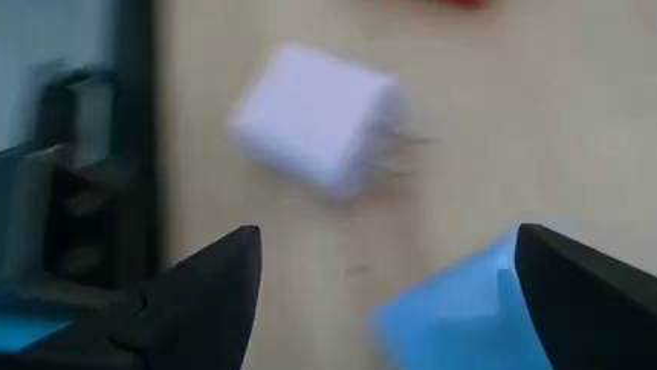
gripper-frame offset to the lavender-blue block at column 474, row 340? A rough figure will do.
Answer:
right: 0.02 m, down: 0.03 m, forward: 0.00 m
